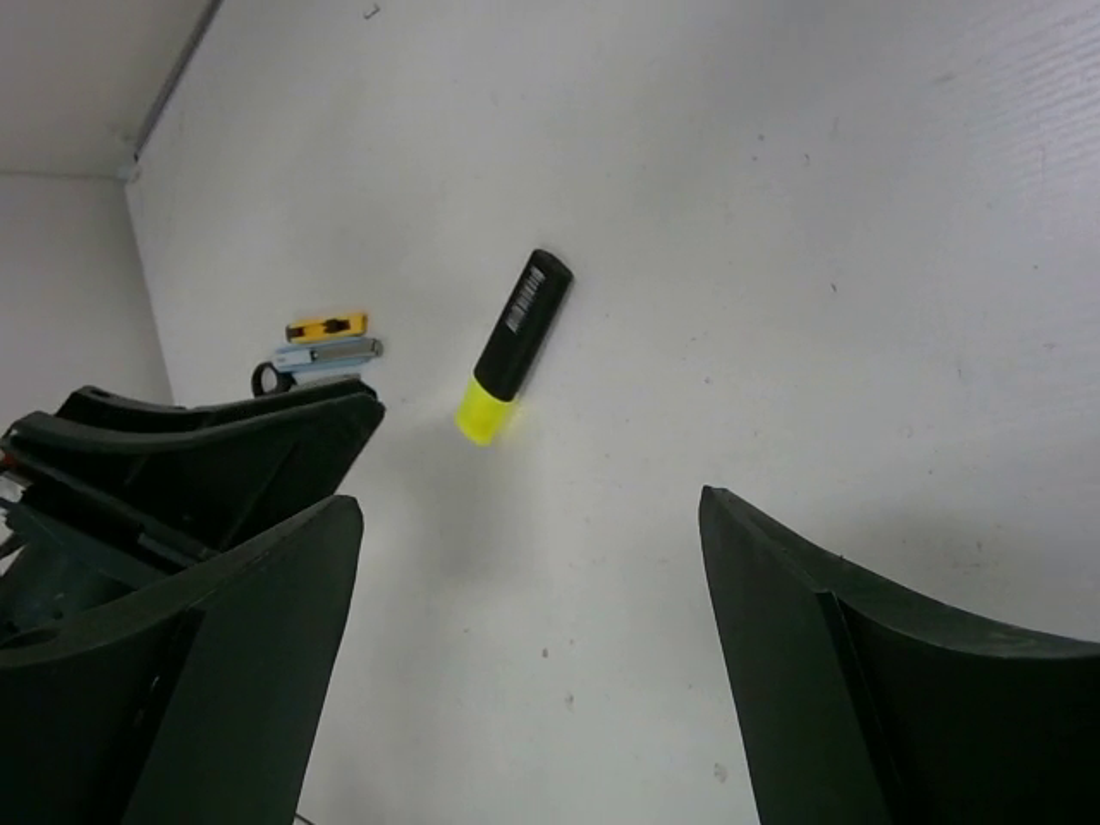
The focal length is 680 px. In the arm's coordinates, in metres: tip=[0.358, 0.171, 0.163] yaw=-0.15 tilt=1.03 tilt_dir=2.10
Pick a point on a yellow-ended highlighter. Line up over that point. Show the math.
Yellow-ended highlighter: at (525, 322)
Where the gripper would land: (812, 430)
Gap right in the picture ≈ -0.130 m
Gap up in the picture ≈ 0.039 m
Picture right, in the arm's axes = (cos(yaw), sin(yaw)) = (cos(-0.15), sin(-0.15)) = (0.989, -0.149)
Picture up, in the arm's axes = (-sin(yaw), cos(yaw)) = (0.149, 0.989)
Move = gap right * picture right + gap up * picture up = -0.130 * (0.989, -0.149) + 0.039 * (0.149, 0.989) = (-0.123, 0.058) m
New position = tip + move = (0.358, 0.171) + (-0.123, 0.058) = (0.235, 0.229) m
Length of the move = sqrt((-0.123)^2 + 0.058^2) = 0.136 m
Lined up already (within 0.02 m)? 0.136 >= 0.02, so no
